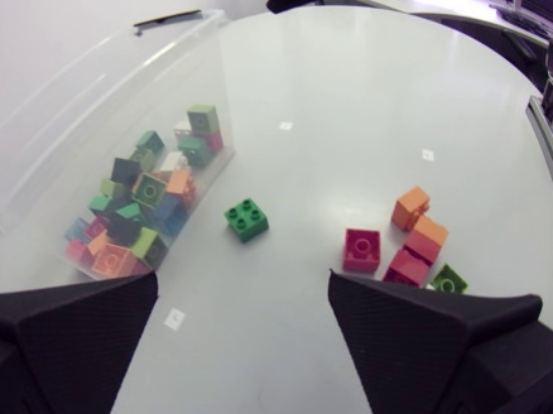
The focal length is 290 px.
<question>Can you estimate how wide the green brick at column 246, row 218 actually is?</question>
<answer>32 mm.</answer>
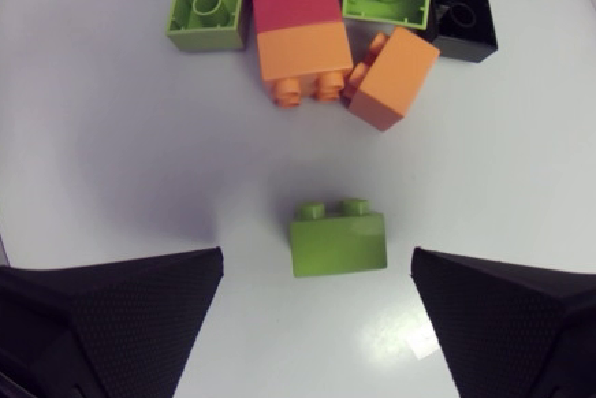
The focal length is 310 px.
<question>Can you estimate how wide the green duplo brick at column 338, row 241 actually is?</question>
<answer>19 mm.</answer>
